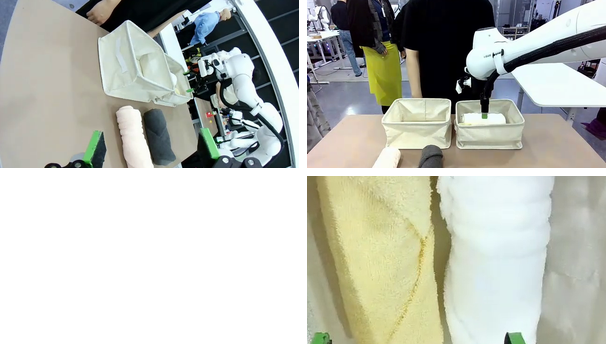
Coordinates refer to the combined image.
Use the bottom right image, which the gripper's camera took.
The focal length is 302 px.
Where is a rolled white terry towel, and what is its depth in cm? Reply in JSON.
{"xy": [498, 248], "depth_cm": 19.5}
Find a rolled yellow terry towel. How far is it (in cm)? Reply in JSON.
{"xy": [375, 230], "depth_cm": 18.5}
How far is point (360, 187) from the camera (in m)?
0.170
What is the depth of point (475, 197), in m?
0.180
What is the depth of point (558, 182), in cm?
24.1
